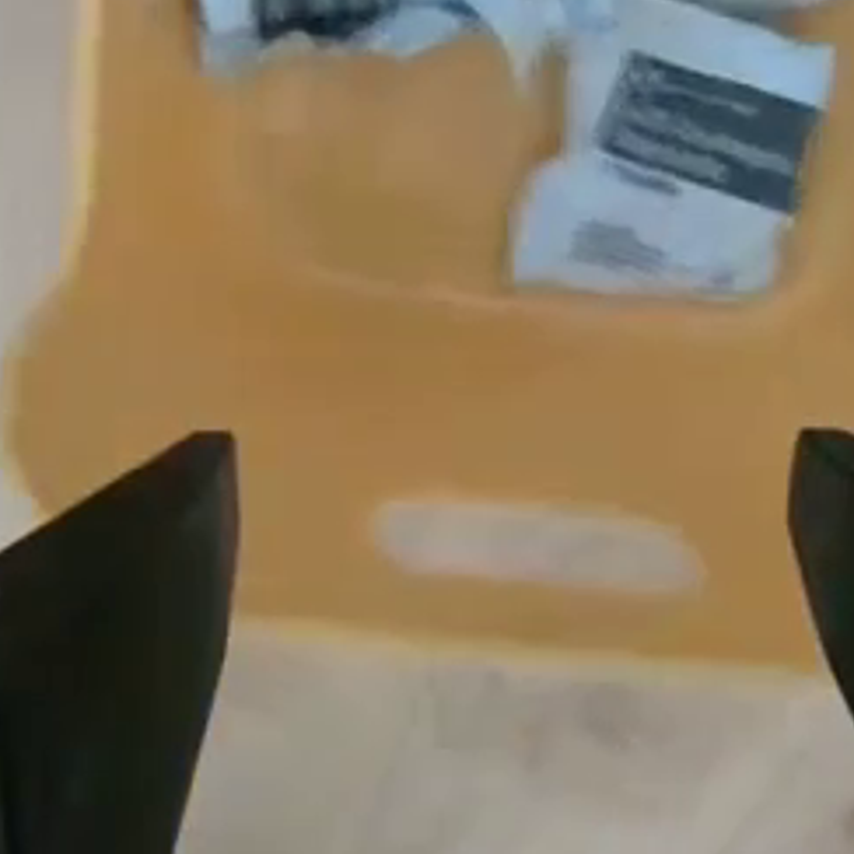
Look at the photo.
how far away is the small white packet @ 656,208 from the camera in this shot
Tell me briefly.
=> From the lens, the small white packet @ 656,208 is about 0.194 metres away.
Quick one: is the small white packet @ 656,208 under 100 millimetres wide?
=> Yes
